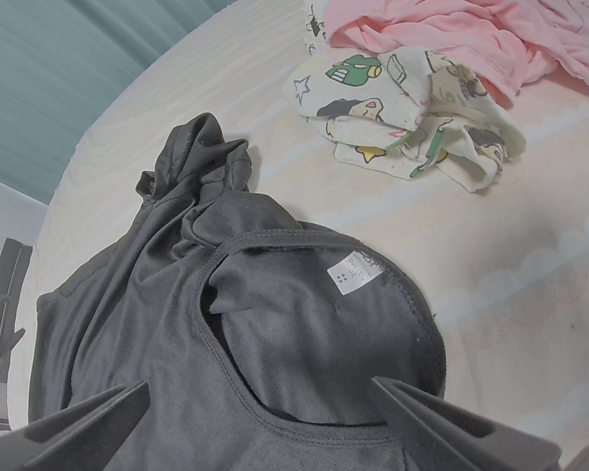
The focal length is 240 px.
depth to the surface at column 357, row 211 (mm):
161
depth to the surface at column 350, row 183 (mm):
172
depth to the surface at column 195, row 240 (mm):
159
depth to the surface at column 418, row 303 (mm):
119
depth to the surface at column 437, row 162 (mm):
149
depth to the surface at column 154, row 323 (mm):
176
